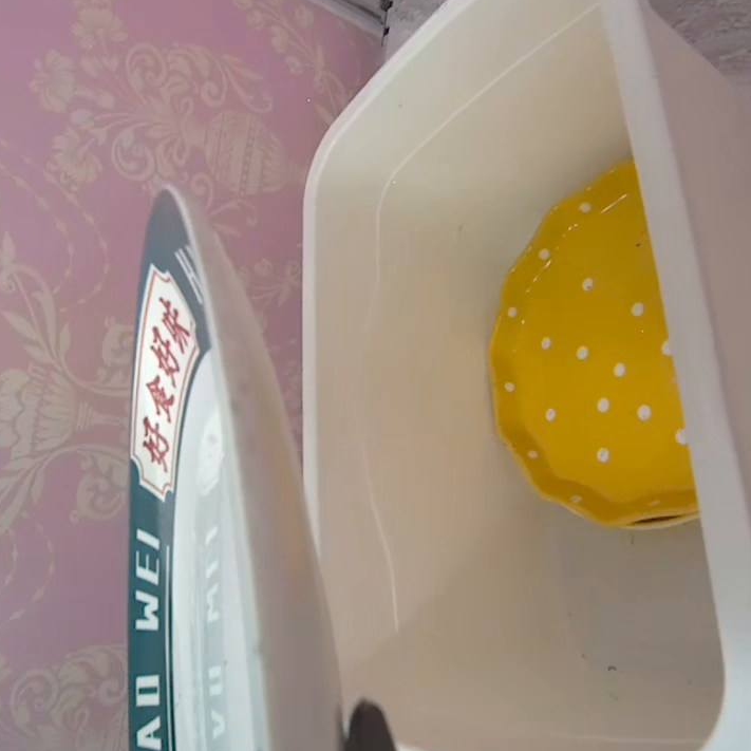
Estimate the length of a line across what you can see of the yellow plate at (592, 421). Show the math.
Real size ~ 18.6 cm
Edge pixels: (552, 211), (609, 525)
Size in the image = sqrt((609 - 552)**2 + (525 - 211)**2) = 319 px
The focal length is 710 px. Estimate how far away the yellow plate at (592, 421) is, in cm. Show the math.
Distance = focal length * real size / size in the image = 710 * 18.6 / 319 = 41.4 cm
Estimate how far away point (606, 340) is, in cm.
42.3
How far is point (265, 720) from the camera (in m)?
0.074
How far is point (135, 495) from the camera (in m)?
0.202
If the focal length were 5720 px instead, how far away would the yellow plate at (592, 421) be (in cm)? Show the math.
Distance = focal length * real size / size in the image = 5720 * 18.6 / 319 = 333.5 cm
